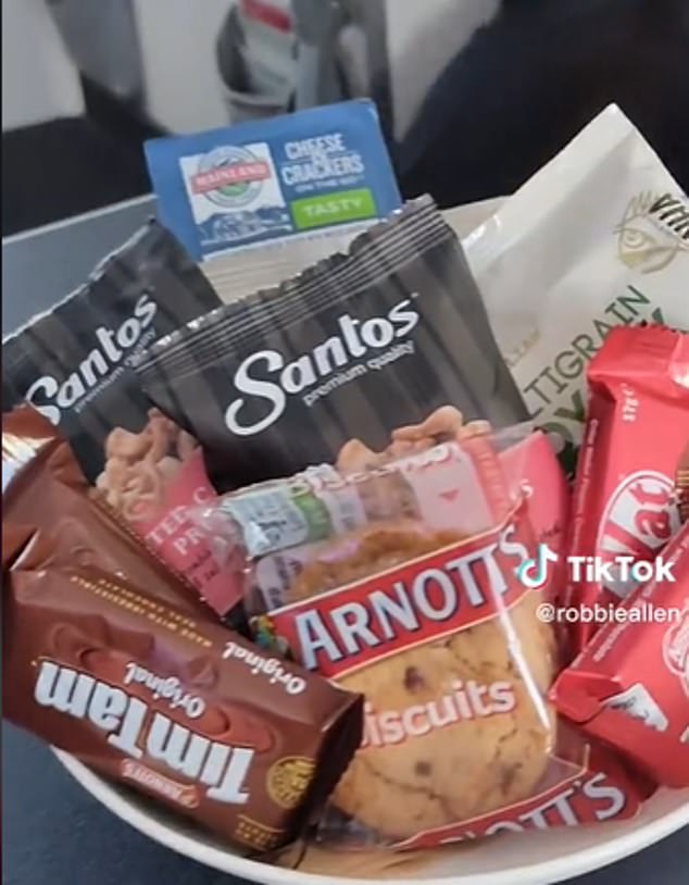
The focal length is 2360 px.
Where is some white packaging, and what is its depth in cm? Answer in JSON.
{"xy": [581, 265], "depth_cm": 76.2}
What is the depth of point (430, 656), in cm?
66.5
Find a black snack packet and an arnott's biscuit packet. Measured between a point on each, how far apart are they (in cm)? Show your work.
Black snack packet: at (335, 357), depth ≈ 71.8 cm
Arnott's biscuit packet: at (441, 662), depth ≈ 66.4 cm
Offset in the image plane ≈ 9.3 cm
Depth offset = 71.8 - 66.4 = 5.4 cm
Straight-line distance = √(offset in the image plane² + depth offset²) = √(9.3² + 5.4²) = 10.8 cm
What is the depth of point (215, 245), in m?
0.841
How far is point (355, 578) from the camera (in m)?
0.672
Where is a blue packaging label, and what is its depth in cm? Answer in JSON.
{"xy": [274, 178], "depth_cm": 84.5}
